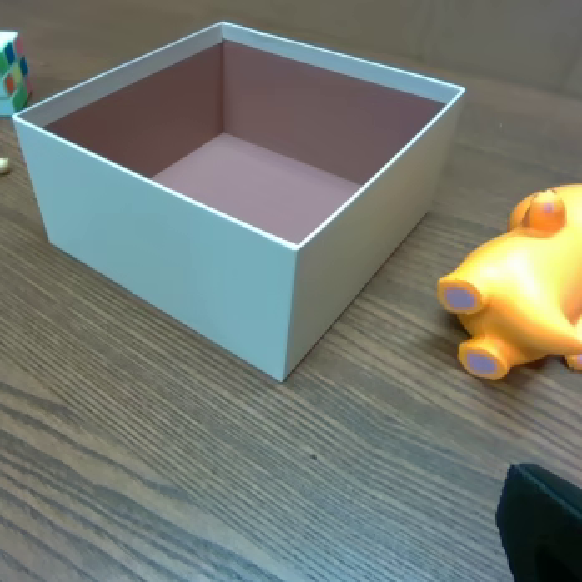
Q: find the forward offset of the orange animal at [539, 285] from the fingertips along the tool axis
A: Looks like 16.2 cm.
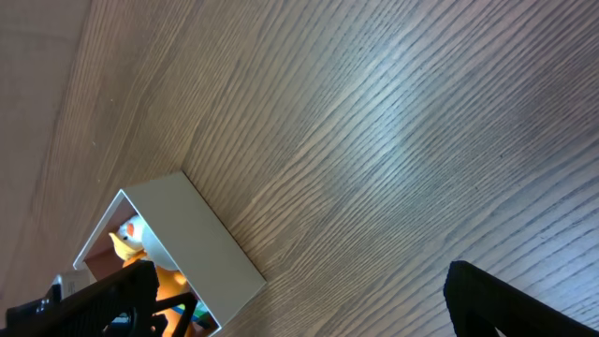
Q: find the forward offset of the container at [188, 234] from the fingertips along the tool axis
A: Looks like 22.1 cm.
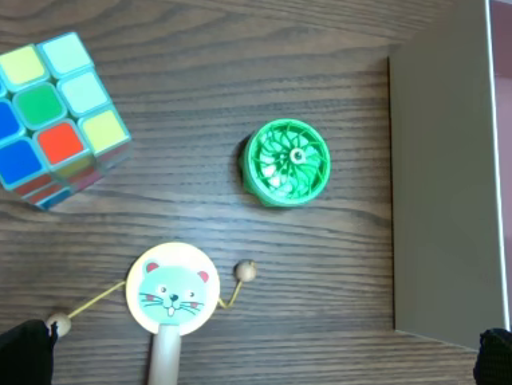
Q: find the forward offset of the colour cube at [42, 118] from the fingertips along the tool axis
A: Looks like 10.9 cm.
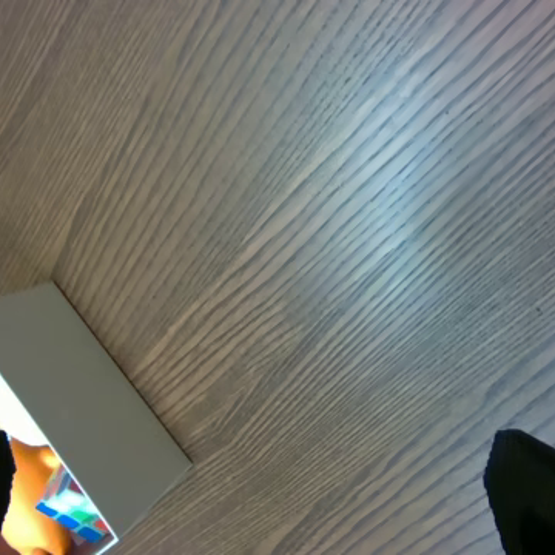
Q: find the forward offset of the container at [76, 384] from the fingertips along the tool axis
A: Looks like 22.8 cm.
